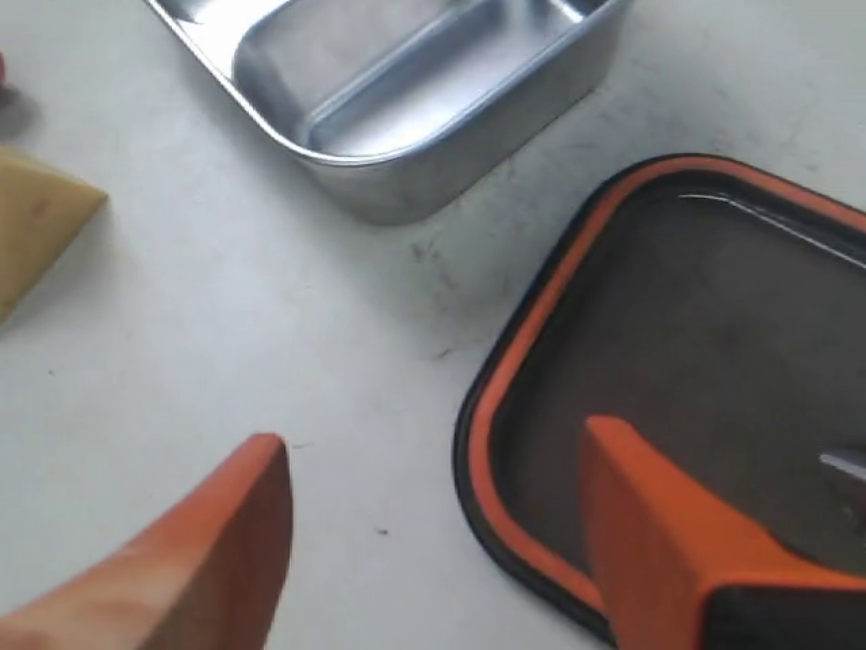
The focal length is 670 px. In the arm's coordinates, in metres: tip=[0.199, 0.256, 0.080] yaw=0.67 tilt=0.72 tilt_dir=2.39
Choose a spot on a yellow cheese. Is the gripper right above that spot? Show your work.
Yellow cheese: at (46, 206)
Where the gripper would land: (467, 509)
Offset right in the image: about -0.149 m
Offset up in the image: about 0.102 m
Image right, in the arm's axes = (cos(yaw), sin(yaw)) = (cos(0.67), sin(0.67)) = (0.784, 0.621)
Image up, in the arm's axes = (-sin(yaw), cos(yaw)) = (-0.621, 0.784)
Move = offset right * image right + offset up * image up = -0.149 * (0.784, 0.621) + 0.102 * (-0.621, 0.784) = (-0.180, -0.013) m
New position = tip + move = (0.199, 0.256) + (-0.180, -0.013) = (0.019, 0.243) m
Distance to move = sqrt((-0.180)^2 + (-0.013)^2) = 0.180 m
Lined up (within 0.02 m)? 0.180 >= 0.02, so no
